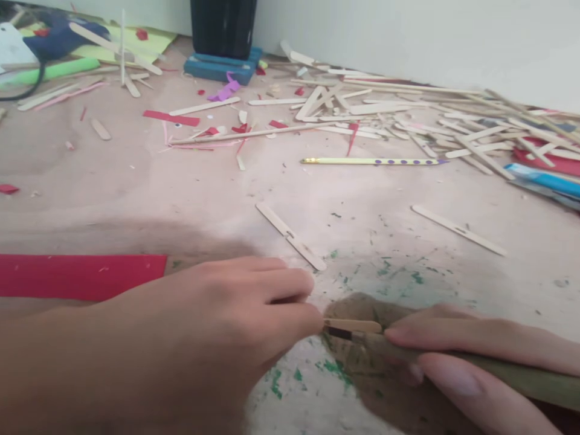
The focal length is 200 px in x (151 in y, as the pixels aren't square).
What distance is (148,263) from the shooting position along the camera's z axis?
130mm

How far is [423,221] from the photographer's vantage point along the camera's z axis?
0.223m

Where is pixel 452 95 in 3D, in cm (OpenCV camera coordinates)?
(22.4, -23.3, 34.2)

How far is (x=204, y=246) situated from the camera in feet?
0.493

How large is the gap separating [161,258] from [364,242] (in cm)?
17.2

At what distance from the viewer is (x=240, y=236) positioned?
0.531 ft

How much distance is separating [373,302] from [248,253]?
4.24 inches

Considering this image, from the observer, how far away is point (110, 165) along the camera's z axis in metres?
0.153

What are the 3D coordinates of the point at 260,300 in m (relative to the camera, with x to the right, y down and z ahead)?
(-0.015, 0.052, 0.091)

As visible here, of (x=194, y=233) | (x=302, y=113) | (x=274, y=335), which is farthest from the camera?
(x=302, y=113)

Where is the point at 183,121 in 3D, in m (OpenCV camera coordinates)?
(-0.121, -0.146, 0.199)

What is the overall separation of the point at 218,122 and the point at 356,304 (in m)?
0.272

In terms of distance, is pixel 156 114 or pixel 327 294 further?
pixel 156 114

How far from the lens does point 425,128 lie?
0.287 m

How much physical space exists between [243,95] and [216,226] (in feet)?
0.759

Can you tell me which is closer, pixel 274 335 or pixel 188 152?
pixel 274 335

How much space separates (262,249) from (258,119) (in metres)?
0.203

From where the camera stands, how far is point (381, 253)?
0.194 m

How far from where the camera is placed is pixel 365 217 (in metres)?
0.207

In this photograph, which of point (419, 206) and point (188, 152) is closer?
point (188, 152)

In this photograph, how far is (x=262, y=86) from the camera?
0.257m

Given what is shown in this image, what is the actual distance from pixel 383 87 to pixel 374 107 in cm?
5.4

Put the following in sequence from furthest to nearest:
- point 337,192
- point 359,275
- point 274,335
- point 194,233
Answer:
1. point 337,192
2. point 359,275
3. point 194,233
4. point 274,335
